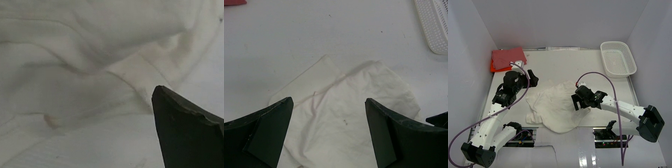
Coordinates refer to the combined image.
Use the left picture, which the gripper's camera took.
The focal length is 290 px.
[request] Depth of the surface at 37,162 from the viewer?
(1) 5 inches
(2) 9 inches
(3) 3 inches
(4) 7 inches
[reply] 2
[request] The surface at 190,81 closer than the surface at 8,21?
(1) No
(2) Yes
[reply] 1
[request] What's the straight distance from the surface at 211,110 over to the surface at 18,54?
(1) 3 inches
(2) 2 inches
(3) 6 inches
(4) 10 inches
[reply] 3
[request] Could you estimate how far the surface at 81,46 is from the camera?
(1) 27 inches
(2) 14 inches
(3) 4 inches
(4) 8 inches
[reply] 4
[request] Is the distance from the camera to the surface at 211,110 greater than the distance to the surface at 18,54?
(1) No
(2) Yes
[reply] 2
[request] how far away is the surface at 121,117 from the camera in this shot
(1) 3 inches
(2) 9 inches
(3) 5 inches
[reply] 2
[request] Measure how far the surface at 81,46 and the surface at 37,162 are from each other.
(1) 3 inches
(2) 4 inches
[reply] 2
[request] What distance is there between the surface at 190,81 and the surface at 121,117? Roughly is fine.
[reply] 2 inches
